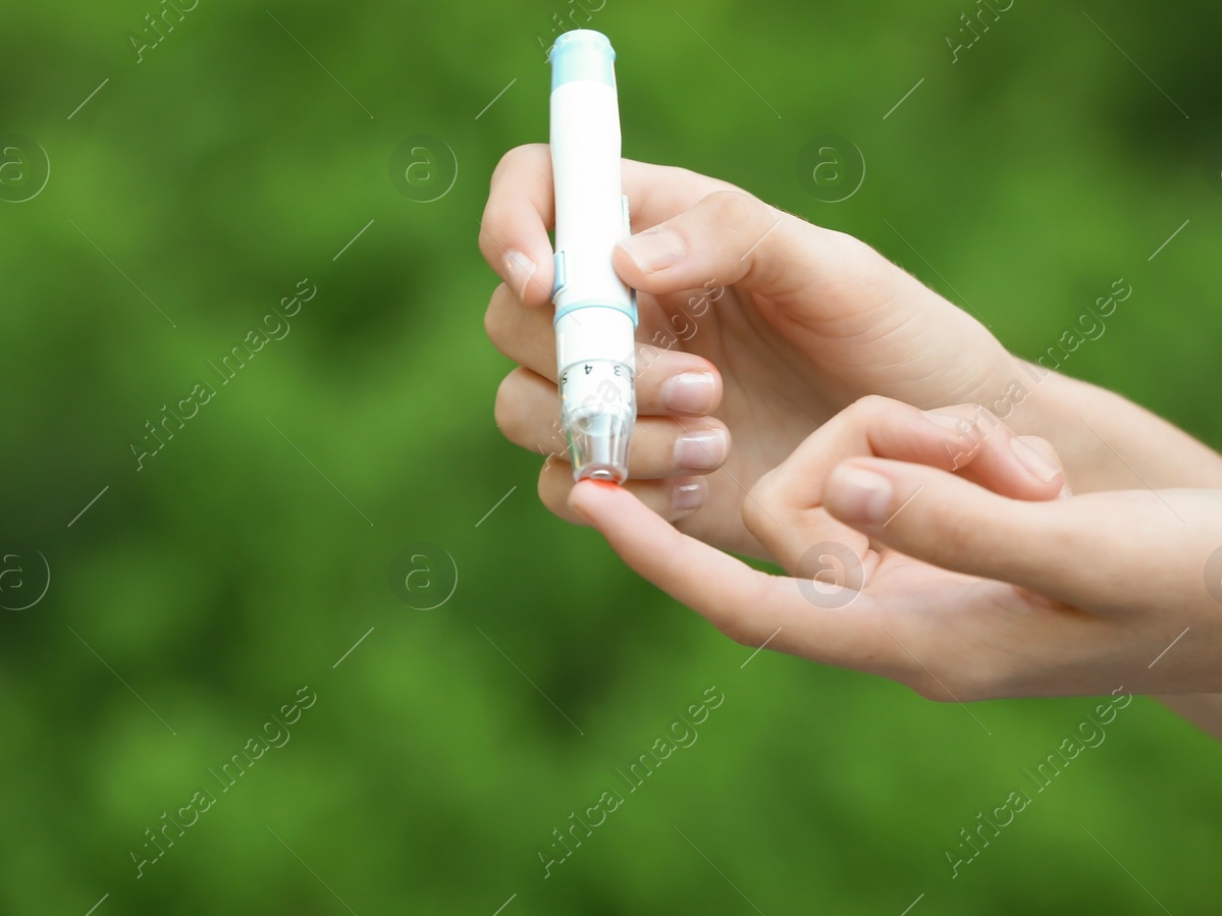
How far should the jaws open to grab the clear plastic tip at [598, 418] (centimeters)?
About 1.7 cm.
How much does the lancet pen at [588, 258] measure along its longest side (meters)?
About 0.104 m.
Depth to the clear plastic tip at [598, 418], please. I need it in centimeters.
About 34.9 cm.
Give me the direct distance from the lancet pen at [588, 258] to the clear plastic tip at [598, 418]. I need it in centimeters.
About 3.9 cm.
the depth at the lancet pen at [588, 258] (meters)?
About 0.363 m.
